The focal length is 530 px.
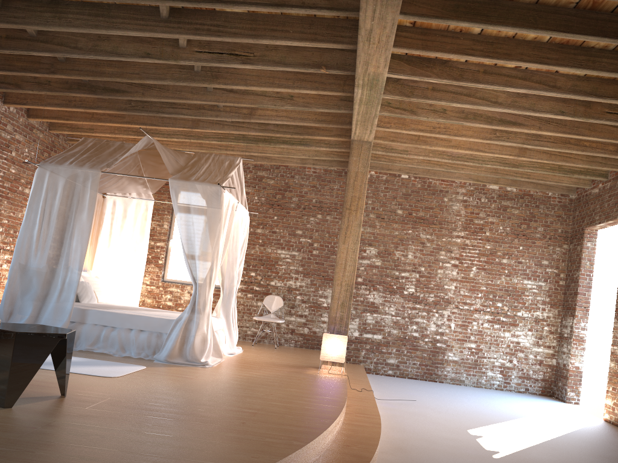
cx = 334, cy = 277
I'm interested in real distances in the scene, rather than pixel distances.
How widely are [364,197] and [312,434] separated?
413 cm

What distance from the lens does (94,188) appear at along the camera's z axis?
6.24 meters

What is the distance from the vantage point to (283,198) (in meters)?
9.80

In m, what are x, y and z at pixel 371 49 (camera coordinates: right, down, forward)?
(0.30, -1.97, 4.58)

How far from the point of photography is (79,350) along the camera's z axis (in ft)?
20.1

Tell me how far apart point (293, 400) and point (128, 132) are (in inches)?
236

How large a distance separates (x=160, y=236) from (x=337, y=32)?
5.92m

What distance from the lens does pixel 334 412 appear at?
4475 millimetres

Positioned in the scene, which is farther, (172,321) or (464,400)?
(464,400)

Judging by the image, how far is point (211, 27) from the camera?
509 centimetres

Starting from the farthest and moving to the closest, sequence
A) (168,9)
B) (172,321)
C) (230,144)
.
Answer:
(230,144)
(172,321)
(168,9)

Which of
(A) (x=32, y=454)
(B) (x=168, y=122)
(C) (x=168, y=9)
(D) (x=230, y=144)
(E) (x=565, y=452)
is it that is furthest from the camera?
(D) (x=230, y=144)

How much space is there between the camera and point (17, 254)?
6137mm

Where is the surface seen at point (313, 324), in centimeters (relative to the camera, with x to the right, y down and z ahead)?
(-40, 85, 969)

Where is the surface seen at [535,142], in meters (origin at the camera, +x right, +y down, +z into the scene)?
(2.77, -1.87, 7.38)

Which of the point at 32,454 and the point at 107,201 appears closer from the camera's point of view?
the point at 32,454

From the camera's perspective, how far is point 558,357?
9539 millimetres

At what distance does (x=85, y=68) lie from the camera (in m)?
6.28

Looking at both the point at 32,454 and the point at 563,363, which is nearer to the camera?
the point at 32,454

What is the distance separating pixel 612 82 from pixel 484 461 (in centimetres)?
412

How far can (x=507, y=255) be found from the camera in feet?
31.9

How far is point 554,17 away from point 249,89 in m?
3.41

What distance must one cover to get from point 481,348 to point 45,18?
8022mm
